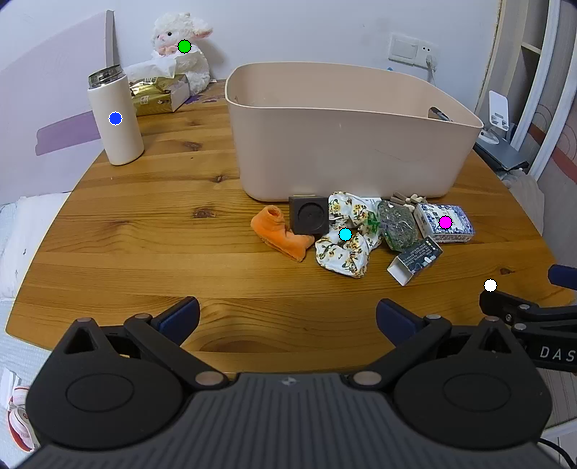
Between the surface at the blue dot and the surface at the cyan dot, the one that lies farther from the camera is the surface at the blue dot.
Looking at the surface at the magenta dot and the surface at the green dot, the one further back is the surface at the green dot.
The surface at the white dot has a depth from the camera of 0.23 m.
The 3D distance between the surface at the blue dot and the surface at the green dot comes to 0.32 m.
